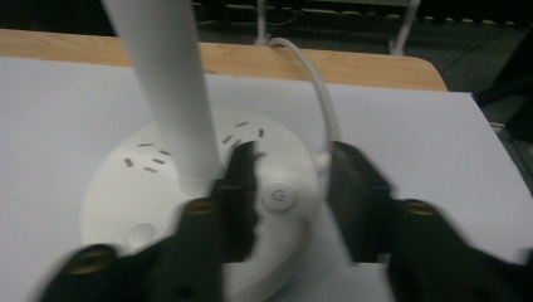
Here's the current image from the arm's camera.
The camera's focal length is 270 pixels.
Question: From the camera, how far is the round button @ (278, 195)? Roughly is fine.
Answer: 13 centimetres

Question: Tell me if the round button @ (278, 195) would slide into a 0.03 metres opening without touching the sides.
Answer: yes

